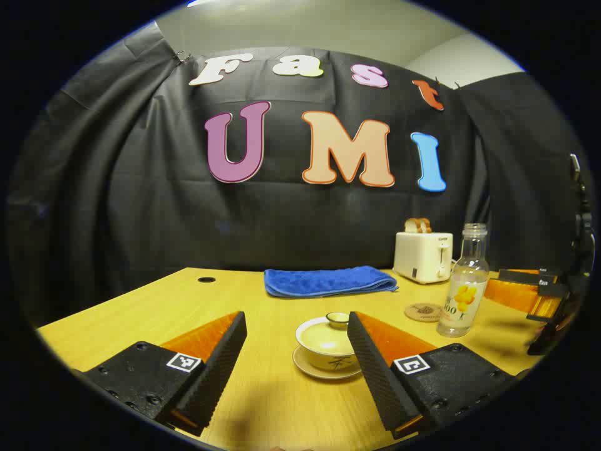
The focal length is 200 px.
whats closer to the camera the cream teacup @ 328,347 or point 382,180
the cream teacup @ 328,347
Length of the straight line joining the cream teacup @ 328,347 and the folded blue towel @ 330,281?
330 millimetres
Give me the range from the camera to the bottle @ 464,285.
181 millimetres
